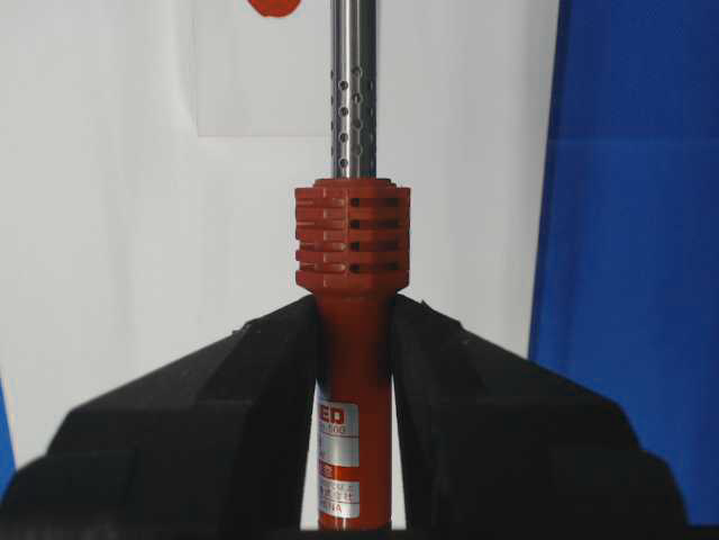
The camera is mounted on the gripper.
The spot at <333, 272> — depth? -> 5.8 inches
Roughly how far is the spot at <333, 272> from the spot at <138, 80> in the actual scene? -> 6.5 inches
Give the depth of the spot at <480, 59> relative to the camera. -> 11.5 inches
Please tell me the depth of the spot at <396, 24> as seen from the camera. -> 11.1 inches
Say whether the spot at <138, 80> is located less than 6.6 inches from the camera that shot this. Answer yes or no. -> No
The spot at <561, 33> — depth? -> 11.6 inches
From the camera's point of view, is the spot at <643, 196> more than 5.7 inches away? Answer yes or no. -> Yes
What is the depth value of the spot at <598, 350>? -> 13.8 inches
